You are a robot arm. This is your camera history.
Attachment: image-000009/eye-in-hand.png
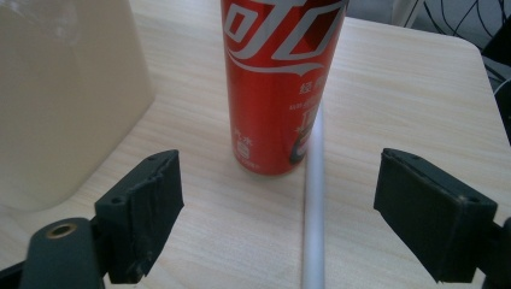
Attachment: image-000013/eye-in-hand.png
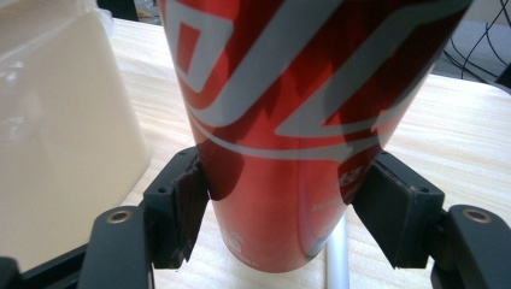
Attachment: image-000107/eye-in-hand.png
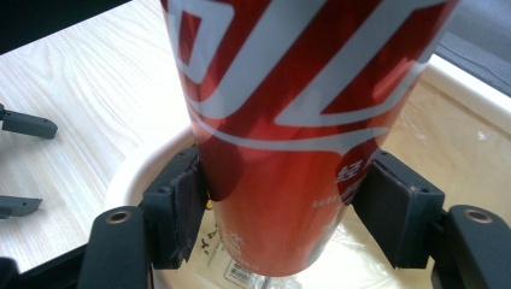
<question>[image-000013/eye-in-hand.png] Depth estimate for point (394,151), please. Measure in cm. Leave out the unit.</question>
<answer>22.4</answer>
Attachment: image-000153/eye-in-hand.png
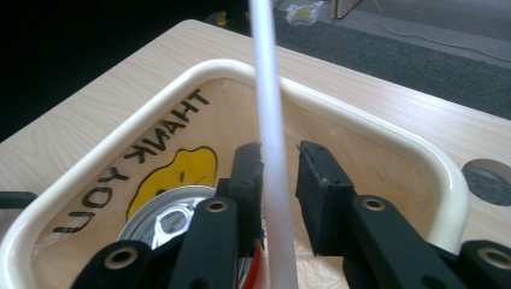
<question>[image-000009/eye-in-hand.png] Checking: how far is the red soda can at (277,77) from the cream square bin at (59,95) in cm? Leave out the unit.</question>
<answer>12.3</answer>
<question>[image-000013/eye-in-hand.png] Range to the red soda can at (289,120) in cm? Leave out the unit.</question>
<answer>5.2</answer>
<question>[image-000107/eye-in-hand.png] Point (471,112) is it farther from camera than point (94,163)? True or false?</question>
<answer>False</answer>
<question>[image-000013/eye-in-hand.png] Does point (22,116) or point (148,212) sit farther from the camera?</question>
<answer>point (22,116)</answer>
